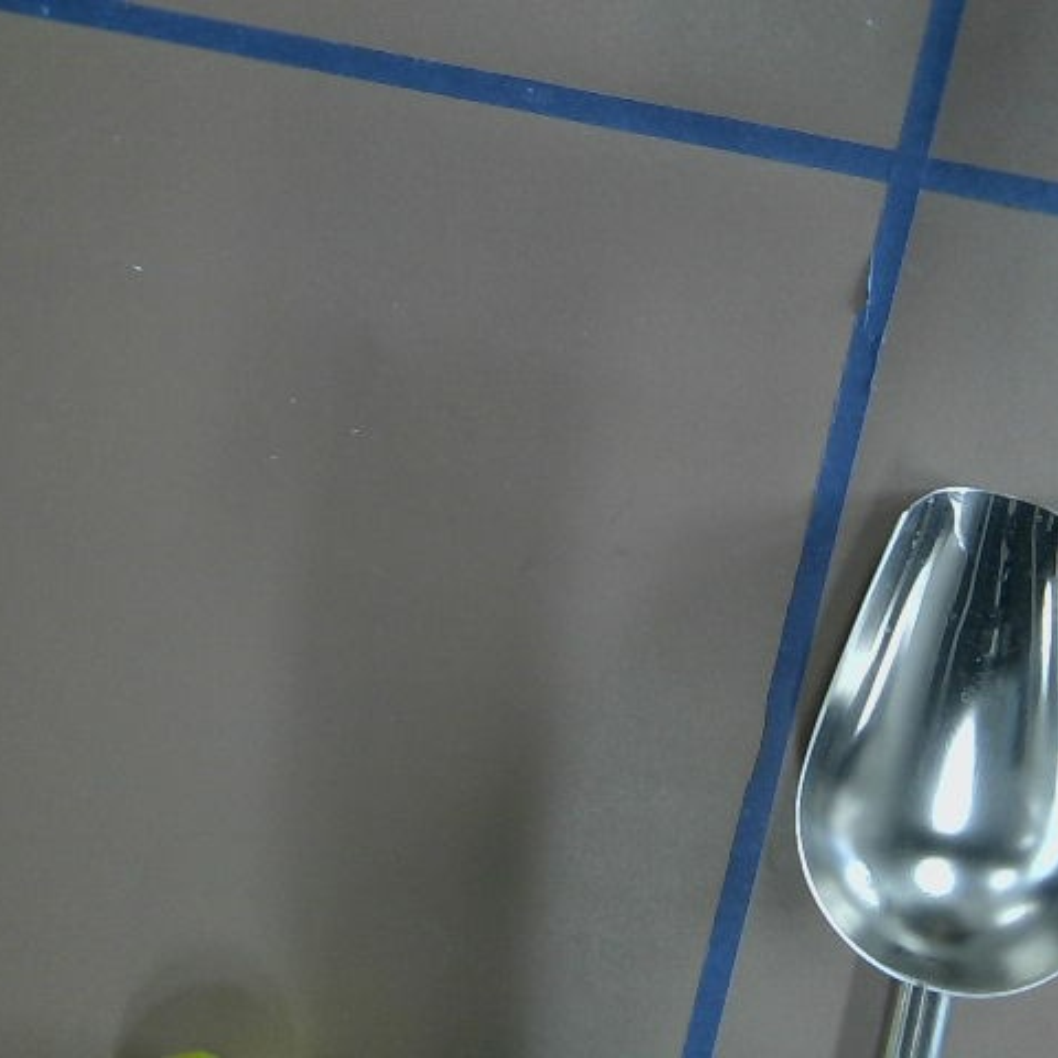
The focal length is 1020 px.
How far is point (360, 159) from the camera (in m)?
0.331
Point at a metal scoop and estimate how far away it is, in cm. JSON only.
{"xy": [964, 805], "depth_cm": 31.4}
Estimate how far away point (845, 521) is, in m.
0.329
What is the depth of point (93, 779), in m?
0.353
